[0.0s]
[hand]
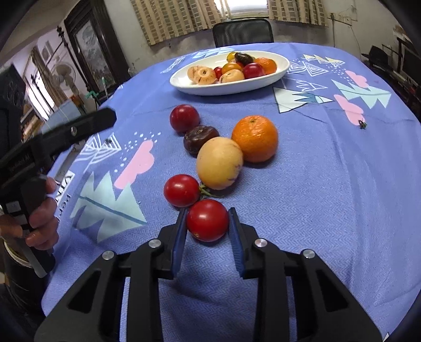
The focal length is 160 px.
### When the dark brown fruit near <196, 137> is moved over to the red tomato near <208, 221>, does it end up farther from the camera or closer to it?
closer

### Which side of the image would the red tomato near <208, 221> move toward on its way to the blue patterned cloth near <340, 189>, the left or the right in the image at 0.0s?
right

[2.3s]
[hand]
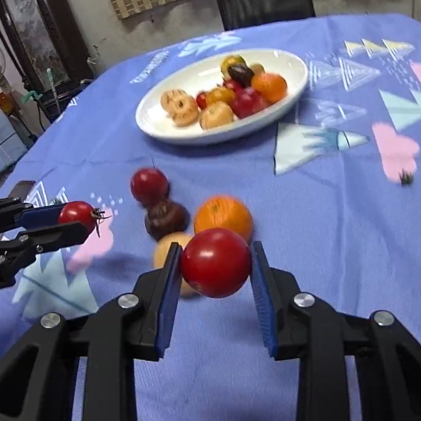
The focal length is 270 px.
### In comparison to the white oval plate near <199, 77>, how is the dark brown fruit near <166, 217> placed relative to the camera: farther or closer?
closer

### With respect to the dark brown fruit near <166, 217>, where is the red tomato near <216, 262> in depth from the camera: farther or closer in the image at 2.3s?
closer

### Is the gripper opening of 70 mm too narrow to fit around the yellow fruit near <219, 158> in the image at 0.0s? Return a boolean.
false

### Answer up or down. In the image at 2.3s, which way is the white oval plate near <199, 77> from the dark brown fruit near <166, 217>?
up

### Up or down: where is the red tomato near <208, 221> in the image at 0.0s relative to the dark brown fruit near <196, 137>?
down

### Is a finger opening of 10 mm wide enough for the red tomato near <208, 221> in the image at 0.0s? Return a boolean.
false

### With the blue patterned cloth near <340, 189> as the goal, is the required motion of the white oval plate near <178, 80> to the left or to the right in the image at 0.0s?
right

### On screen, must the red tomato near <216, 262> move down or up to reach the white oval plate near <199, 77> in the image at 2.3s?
up

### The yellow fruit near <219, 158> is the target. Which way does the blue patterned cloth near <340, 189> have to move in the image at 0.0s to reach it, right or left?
left

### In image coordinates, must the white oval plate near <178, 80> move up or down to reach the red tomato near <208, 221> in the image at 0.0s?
down

